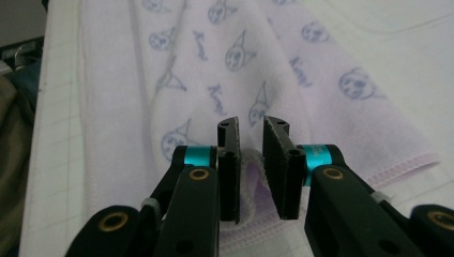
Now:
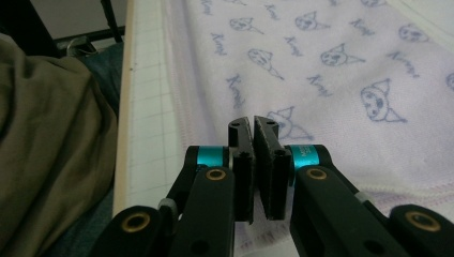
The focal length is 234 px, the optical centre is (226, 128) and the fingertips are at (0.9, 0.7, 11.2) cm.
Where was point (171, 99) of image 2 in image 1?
[80, 121]
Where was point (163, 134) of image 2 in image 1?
[68, 162]
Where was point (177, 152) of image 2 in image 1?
[82, 182]
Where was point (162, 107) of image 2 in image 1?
[70, 131]
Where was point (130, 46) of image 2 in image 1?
[40, 63]
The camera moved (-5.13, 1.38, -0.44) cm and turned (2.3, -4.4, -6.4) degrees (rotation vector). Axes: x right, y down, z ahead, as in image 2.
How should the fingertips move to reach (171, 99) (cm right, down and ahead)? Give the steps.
Match in image 1: (80, 121)
Lens distortion: small
Without the rotation = (80, 121) rotated by (-2.3, 4.4, 6.4) degrees = (105, 116)
Parallax in x = 105 - 171 = -66 px
Pixels from centre = 105 - 226 = -121 px
Depth = (focal length * move right - pixels from centre * move ahead) / parallax = (234 * (-5.13) - (-121) * (-0.44)) / (-66) = (-1200.42 - 53.24) / (-66) = -1253.66 / (-66) = 19.0 cm
Right of the camera = (x - centre x) * depth / focal length = (171 - 226) * 19.0 / 234 = -4.5 cm
Down from the camera = (y - centre y) * depth / focal length = (99 - 128) * 19.0 / 234 = -2.4 cm
Offset = (right, down, depth) - fingertips = (-4.5, -2.4, 19.0) - (0.9, 0.7, 11.2) = (-5.4, -3.1, 7.8) cm
Is that point where the fingertips would close? no
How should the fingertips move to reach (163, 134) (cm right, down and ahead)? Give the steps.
Match in image 1: (68, 162)
Lens distortion: small
Without the rotation = (68, 162) rotated by (-2.3, 4.4, 6.4) degrees = (89, 154)
Parallax in x = 89 - 163 = -74 px
Pixels from centre = 89 - 226 = -137 px
Depth = (focal length * move right - pixels from centre * move ahead) / parallax = (234 * (-5.13) - (-137) * (-0.44)) / (-74) = (-1200.42 - 60.28) / (-74) = -1260.7 / (-74) = 17.0 cm
Right of the camera = (x - centre x) * depth / focal length = (163 - 226) * 17.0 / 234 = -4.6 cm
Down from the camera = (y - centre y) * depth / focal length = (134 - 128) * 17.0 / 234 = 0.4 cm
Offset = (right, down, depth) - fingertips = (-4.6, 0.4, 17.0) - (0.9, 0.7, 11.2) = (-5.5, -0.3, 5.8) cm
Is that point where the fingertips would close? no
